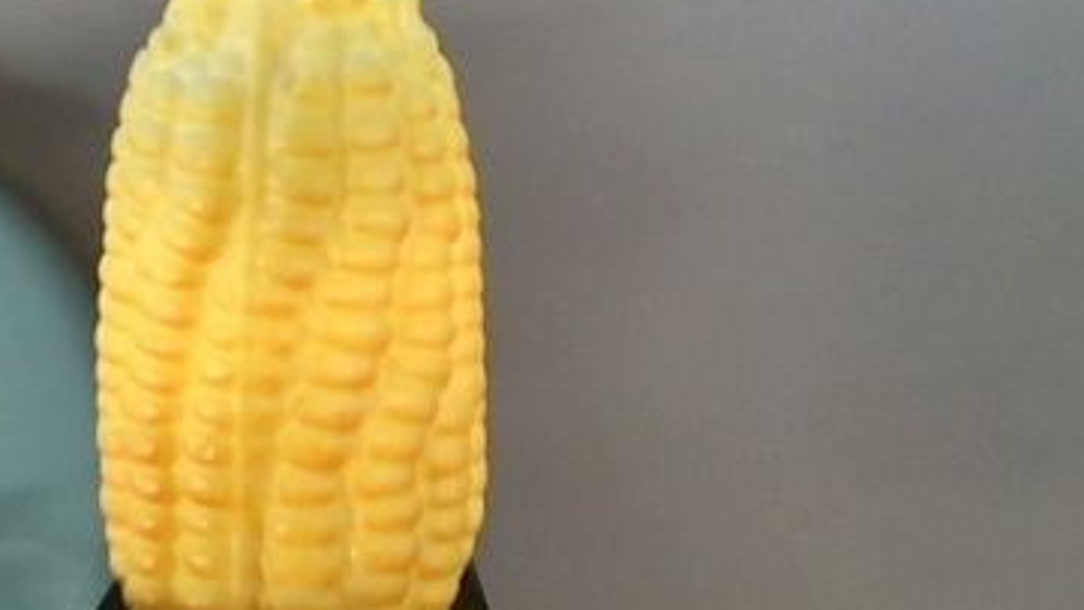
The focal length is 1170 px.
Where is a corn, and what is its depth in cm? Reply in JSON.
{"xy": [292, 250], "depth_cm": 11.3}
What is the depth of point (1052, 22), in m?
0.33
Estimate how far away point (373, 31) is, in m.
0.12
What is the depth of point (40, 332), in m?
0.35
